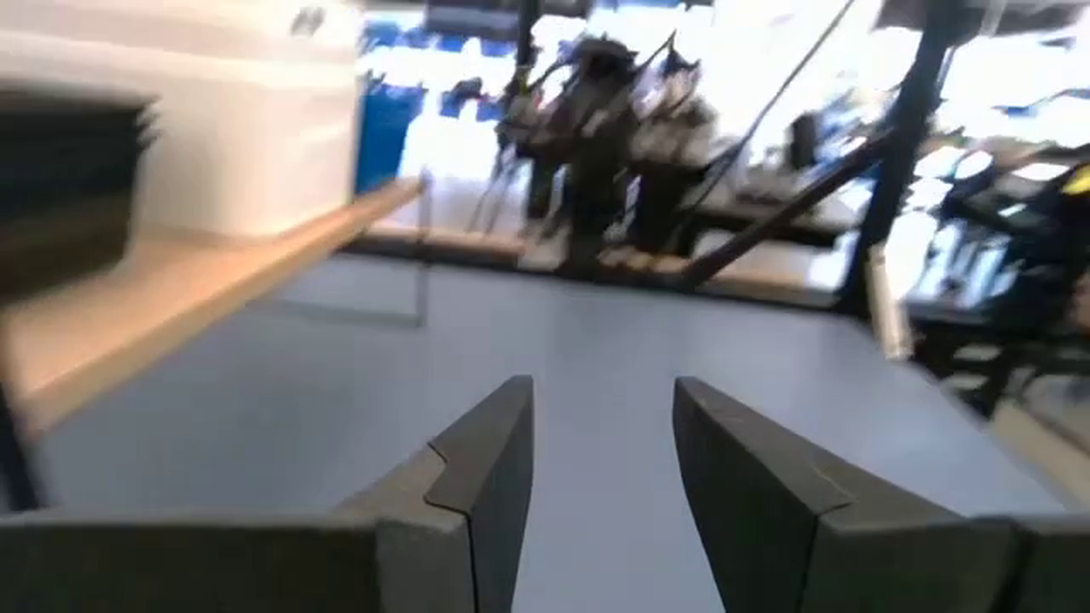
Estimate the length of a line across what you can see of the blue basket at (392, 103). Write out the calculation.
Physical size ≈ 7.5 cm
Edge pixels: (385, 181), (395, 87)
Size in the image = sqrt((395 - 385)^2 + (181 - 87)^2) = 95 px
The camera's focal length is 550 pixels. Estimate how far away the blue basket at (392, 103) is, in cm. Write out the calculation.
Distance = focal length * physical size / size in the image = 550 * 7.5 / 95 = 43.4 cm
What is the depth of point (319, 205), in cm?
33.7
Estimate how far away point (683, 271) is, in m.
0.78
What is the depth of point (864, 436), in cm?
46.1
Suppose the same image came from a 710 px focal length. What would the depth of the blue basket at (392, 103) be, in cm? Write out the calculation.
Distance = focal length * physical size / size in the image = 710 * 7.5 / 95 = 56.1 cm
